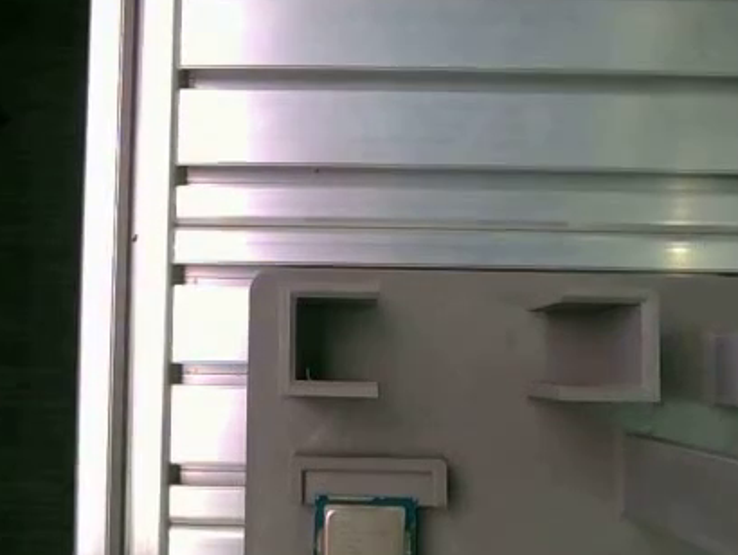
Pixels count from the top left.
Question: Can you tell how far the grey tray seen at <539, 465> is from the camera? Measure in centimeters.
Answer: 27.7 cm

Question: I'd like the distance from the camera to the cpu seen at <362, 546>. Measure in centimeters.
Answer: 25.5 cm

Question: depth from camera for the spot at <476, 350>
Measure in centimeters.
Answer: 28.1 cm

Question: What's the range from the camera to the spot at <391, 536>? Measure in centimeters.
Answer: 25.6 cm

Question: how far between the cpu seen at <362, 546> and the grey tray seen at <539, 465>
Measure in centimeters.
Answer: 7.5 cm

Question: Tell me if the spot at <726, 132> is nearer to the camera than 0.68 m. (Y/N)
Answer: Y

